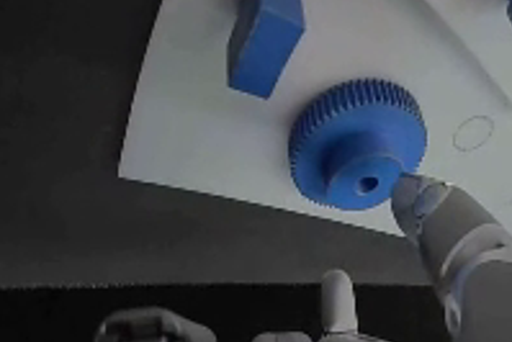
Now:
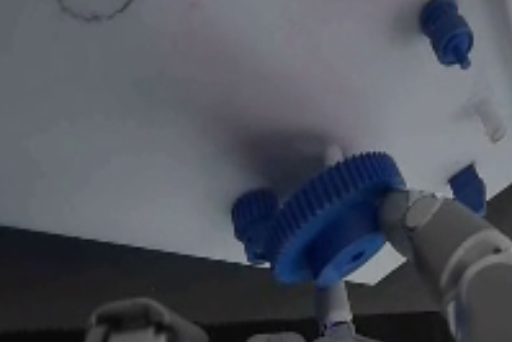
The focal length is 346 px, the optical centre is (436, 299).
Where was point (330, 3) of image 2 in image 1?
out of view
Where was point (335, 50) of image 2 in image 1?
out of view
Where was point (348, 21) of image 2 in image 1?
out of view
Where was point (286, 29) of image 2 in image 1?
out of view
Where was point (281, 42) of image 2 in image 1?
out of view
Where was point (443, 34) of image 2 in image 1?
out of view
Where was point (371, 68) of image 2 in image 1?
out of view
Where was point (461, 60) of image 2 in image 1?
out of view
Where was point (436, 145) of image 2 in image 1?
out of view
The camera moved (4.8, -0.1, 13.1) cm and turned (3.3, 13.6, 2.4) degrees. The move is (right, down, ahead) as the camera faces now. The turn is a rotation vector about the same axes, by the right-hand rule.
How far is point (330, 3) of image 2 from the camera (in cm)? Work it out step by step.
In image 1: out of view, so can't triangulate
Depth by eye ~ 8.3 cm
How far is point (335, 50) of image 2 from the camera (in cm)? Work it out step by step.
In image 1: out of view, so can't triangulate
Depth by eye ~ 9.8 cm
